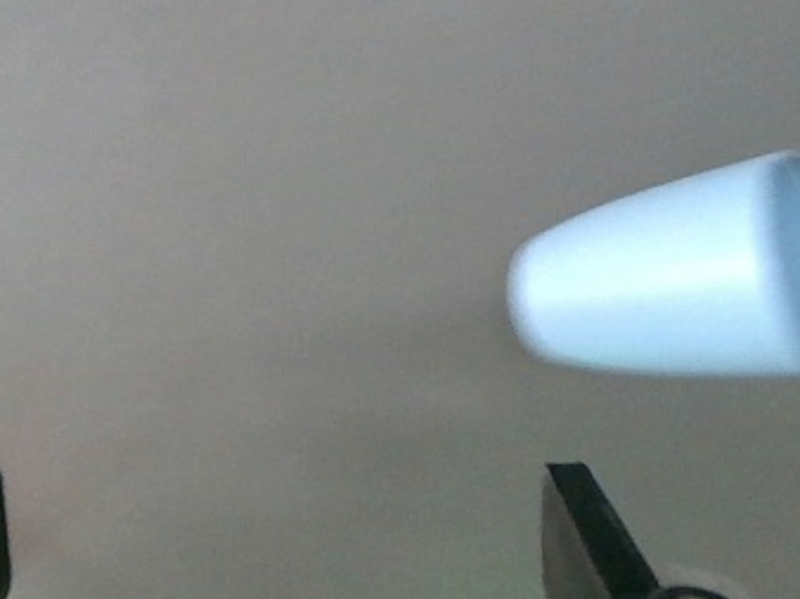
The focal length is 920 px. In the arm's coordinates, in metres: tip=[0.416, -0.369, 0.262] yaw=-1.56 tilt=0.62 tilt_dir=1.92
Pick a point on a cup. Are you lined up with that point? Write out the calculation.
Cup: at (687, 271)
Where the gripper would land, going straight down: (644, 200)
Error right in the picture ≈ 0.024 m
Error up in the picture ≈ -0.014 m
Picture right, in the arm's axes = (cos(yaw), sin(yaw)) = (cos(-1.56), sin(-1.56)) = (0.011, -1.000)
Picture up, in the arm's axes = (-sin(yaw), cos(yaw)) = (1.000, 0.011)
Move = error right × picture right + error up × picture up = 0.024 × (0.011, -1.000) + (-0.014) × (1.000, 0.011) = (-0.014, -0.024) m
Goal = tip + move = (0.416, -0.369) + (-0.014, -0.024) = (0.402, -0.393) m
Length of the move = √((-0.014)² + (-0.024)²) = 0.028 m
Lined up (within 0.02 m)? 0.028 ≥ 0.02, so no
